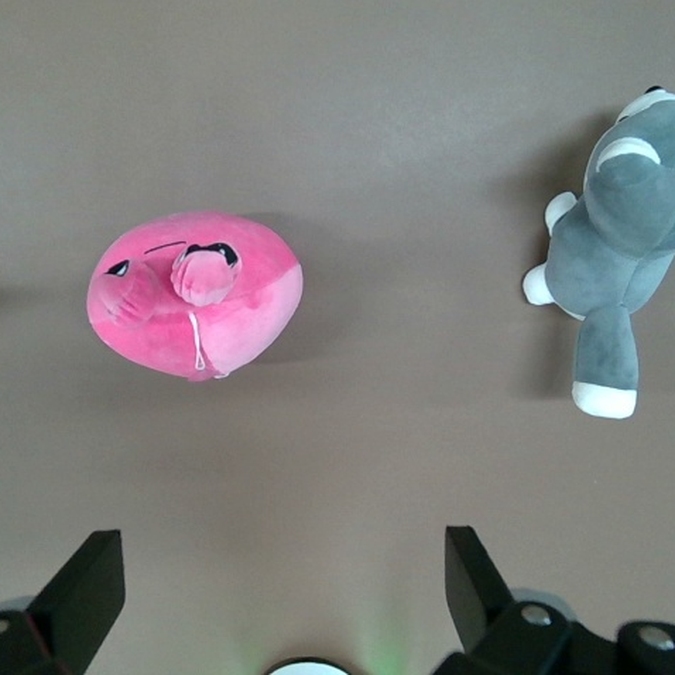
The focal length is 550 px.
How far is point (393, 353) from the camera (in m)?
0.58
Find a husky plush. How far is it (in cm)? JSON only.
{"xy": [634, 230], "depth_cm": 42.1}
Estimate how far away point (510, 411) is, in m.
0.59
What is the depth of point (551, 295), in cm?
53.3
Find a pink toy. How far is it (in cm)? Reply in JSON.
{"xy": [195, 297], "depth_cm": 37.8}
